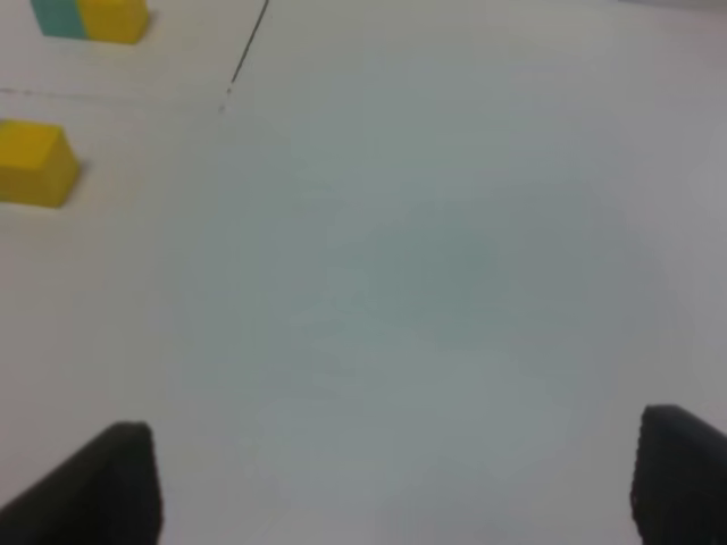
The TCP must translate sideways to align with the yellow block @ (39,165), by 19.2 centimeters left.
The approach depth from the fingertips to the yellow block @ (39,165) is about 32.6 centimeters.
